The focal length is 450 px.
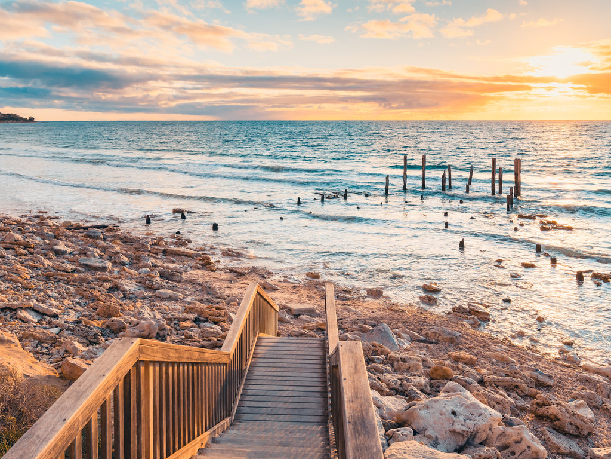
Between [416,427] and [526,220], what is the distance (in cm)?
2090

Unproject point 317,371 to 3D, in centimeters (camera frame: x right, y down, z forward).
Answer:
(15, 188, 603)

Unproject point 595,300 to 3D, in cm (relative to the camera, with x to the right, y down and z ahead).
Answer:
(773, 189, 1266)

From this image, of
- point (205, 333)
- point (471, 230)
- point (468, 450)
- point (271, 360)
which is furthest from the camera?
point (471, 230)

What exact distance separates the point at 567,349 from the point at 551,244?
9946 millimetres

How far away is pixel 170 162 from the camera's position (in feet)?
152

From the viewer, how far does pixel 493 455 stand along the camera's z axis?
4.73 metres

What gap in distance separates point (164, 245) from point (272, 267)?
13.3 ft

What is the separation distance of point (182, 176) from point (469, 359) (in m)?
31.7

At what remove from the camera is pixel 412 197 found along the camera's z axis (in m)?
30.1

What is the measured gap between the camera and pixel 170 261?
1386cm

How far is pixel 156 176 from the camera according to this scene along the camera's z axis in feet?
117

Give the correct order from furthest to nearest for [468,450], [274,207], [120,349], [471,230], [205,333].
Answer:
[274,207] > [471,230] > [205,333] > [468,450] > [120,349]

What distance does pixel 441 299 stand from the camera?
12.5 m

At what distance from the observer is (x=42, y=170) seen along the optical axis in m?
37.1

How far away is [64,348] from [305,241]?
41.1ft

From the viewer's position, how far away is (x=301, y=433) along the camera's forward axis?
4.34 m

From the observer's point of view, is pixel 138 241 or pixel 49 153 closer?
pixel 138 241

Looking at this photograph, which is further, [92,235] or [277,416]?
[92,235]

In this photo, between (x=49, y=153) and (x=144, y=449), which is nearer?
(x=144, y=449)

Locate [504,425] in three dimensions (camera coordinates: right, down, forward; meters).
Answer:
(2.41, 2.39, 5.69)

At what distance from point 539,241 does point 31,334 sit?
61.2 feet

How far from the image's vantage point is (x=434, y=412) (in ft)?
16.5
